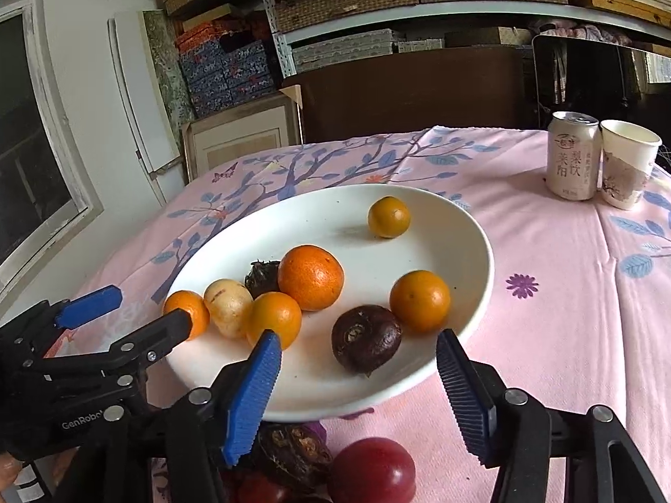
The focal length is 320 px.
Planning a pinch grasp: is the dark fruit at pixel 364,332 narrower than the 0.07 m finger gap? Yes.
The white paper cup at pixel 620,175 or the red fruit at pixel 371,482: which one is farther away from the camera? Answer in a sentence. Seen from the camera, of the white paper cup at pixel 620,175 and the red fruit at pixel 371,482 the further one is the white paper cup.
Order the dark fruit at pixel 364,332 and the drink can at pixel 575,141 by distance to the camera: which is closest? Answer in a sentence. Of the drink can at pixel 575,141 and the dark fruit at pixel 364,332, the one nearer the lens is the dark fruit.
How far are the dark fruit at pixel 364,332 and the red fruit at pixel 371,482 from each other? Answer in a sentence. Taking depth into account, the dark fruit at pixel 364,332 and the red fruit at pixel 371,482 are 8.4 cm apart.
